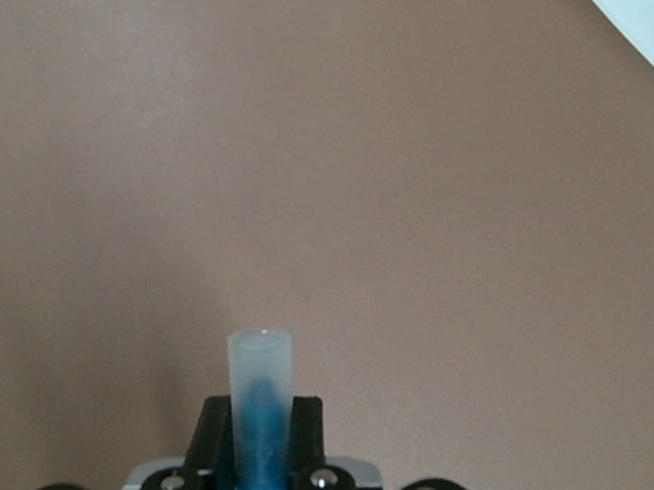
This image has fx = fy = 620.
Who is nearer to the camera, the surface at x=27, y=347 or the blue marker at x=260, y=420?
blue marker at x=260, y=420
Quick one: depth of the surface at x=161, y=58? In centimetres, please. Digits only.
44.3
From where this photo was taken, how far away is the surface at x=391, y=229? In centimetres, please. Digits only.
41.1
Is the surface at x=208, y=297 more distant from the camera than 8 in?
Yes.
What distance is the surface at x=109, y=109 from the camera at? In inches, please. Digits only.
16.8
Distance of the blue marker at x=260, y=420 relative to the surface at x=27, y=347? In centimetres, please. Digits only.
28.4
